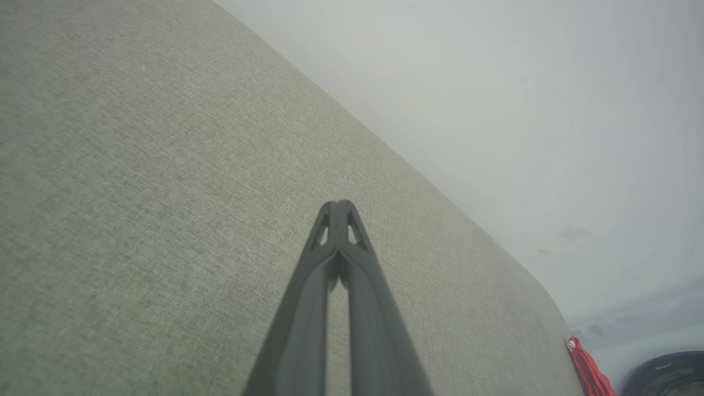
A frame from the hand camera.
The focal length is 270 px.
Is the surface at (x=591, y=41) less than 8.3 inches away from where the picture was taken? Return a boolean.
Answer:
False
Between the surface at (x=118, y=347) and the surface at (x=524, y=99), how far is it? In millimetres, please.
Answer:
Around 730 millimetres.
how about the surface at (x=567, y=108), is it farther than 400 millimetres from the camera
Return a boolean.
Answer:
True
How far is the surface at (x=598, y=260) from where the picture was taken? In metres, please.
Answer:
Around 0.815 metres.
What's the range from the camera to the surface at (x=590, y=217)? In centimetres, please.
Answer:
Around 73.2 centimetres.
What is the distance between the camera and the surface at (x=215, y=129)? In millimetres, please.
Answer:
Around 226 millimetres.
